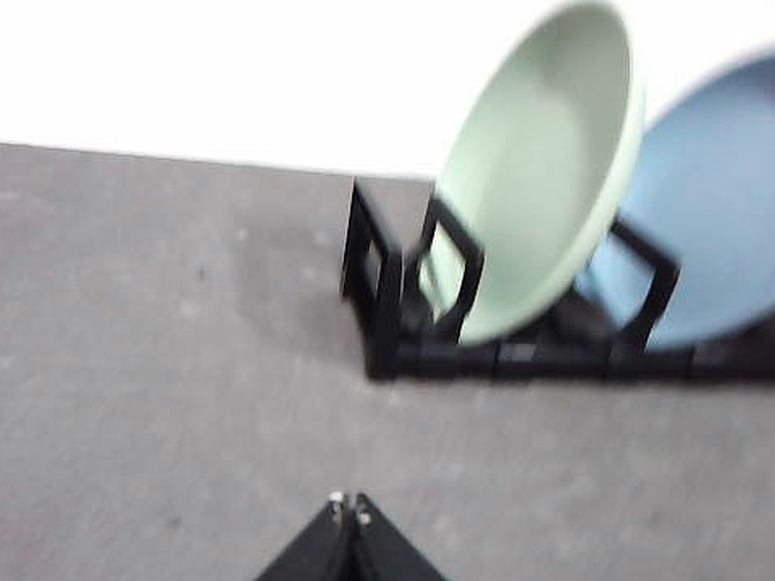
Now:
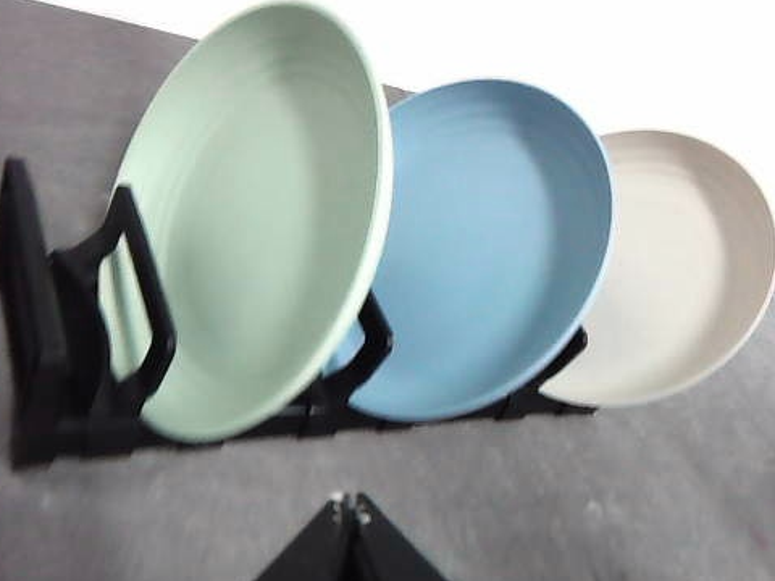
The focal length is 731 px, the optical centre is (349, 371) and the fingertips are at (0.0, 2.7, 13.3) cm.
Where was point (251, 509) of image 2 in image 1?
[563, 420]
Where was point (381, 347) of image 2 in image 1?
[668, 281]
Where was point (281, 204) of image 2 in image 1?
[560, 167]
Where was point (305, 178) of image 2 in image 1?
[579, 139]
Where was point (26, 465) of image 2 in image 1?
[377, 379]
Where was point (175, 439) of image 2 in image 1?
[488, 364]
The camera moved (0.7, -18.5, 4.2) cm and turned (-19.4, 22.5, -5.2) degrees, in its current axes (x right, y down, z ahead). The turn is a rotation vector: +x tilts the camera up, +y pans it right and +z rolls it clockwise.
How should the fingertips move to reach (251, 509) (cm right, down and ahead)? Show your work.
Same point in image 1: (563, 420)
Lens distortion: small
With the camera's turn undone = (563, 420) rotated by (19.4, -22.5, 5.2) degrees = (276, 173)
Disparity in y = 173 - 509 = -336 px
Pixels from centre = 173 - 371 = -198 px
Depth = (focal length * move down - pixels from centre * move ahead) / disparity = (731 * (-18.5) - (-198) * 4.2) / (-336) = (-13523.5 - (-831.6)) / (-336) = -12691.9 / (-336) = 37.8 cm
Right of the camera = (x - centre x) * depth / focal length = (251 - 349) * 37.8 / 731 = -5.1 cm
Down from the camera = (y - centre y) * depth / focal length = (509 - 371) * 37.8 / 731 = 7.1 cm
From the fingertips = (right, down, depth) - fingertips = (-5.1, 7.1, 37.8) - (0.0, 2.7, 13.3) = (-5.1, 4.4, 24.5) cm
Between the fingers? no
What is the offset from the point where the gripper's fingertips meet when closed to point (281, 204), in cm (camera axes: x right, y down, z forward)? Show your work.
Same point in image 1: (560, 167)
Lens distortion: small
With the camera's turn undone = (560, 167) rotated by (19.4, -22.5, 5.2) degrees = (307, -116)
Disparity in y = -116 - 204 = -320 px
Pixels from centre = -116 - 371 = -487 px
Depth = (focal length * move down - pixels from centre * move ahead) / disparity = (731 * (-18.5) - (-487) * 4.2) / (-320) = (-13523.5 - (-2045.4)) / (-320) = -11478.1 / (-320) = 35.9 cm
Right of the camera = (x - centre x) * depth / focal length = (281 - 349) * 35.9 / 731 = -3.3 cm
Down from the camera = (y - centre y) * depth / focal length = (204 - 371) * 35.9 / 731 = -8.2 cm
From the fingertips = (right, down, depth) - fingertips = (-3.3, -8.2, 35.9) - (0.0, 2.7, 13.3) = (-3.3, -10.9, 22.6) cm
Between the fingers? no
